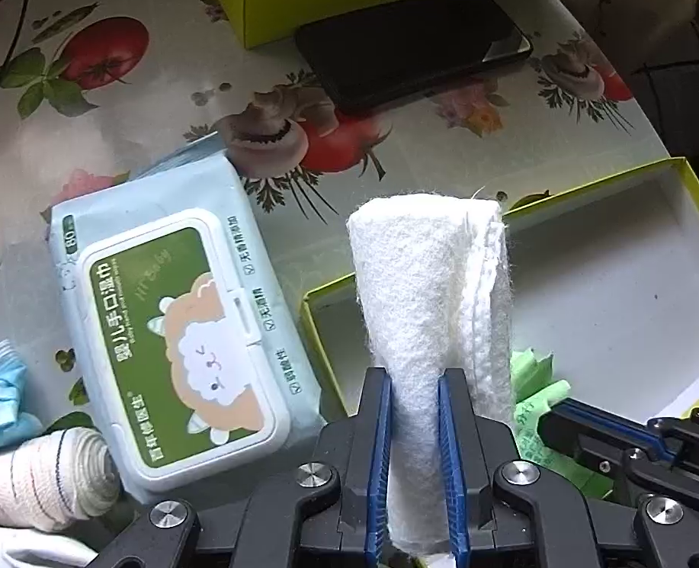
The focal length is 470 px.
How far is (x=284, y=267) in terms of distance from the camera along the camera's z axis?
24.0 centimetres

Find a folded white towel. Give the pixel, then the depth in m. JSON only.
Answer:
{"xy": [428, 287], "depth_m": 0.119}

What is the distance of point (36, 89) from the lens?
0.804 ft

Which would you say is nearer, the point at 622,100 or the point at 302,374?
the point at 302,374

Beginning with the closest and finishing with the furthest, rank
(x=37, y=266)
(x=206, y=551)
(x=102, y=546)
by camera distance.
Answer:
1. (x=206, y=551)
2. (x=102, y=546)
3. (x=37, y=266)

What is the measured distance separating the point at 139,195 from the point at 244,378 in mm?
87

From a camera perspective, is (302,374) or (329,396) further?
(329,396)

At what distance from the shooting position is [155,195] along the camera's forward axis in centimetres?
17.8

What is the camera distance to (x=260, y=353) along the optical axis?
0.164 metres

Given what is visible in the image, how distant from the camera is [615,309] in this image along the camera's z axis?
0.256 m

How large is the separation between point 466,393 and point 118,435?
12.3 cm

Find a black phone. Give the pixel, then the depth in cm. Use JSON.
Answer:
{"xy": [413, 46], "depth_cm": 28.0}

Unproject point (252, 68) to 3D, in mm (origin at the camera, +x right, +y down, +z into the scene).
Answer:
(-64, -134, 270)

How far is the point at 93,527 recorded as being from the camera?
0.190 m

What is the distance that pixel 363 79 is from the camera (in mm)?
268

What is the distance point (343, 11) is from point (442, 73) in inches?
3.20

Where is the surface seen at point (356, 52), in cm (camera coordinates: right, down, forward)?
(0.1, -14.6, 27.3)

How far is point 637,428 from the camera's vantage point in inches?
6.29

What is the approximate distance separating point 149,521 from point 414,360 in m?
0.074
